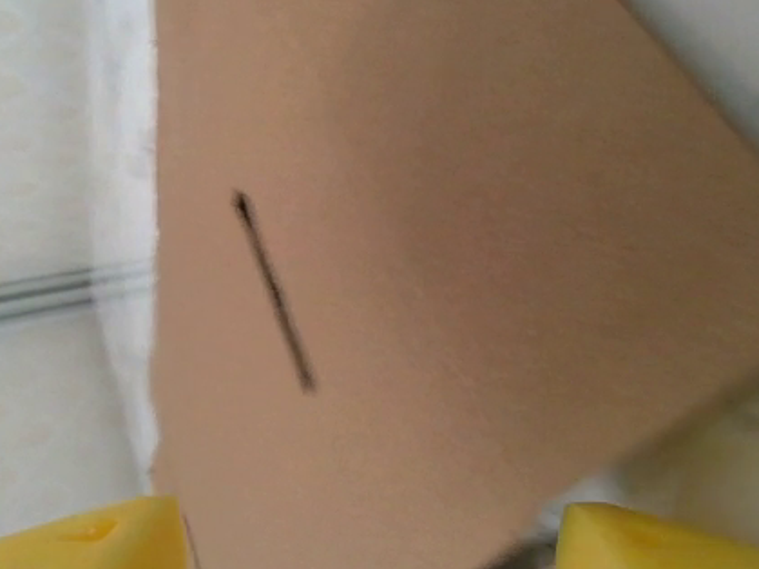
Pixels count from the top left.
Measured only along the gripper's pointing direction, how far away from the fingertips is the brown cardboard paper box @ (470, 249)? 43 mm ahead.
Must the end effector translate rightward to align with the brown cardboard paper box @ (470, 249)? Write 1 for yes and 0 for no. 1
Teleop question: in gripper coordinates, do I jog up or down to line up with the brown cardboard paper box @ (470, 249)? It's up.
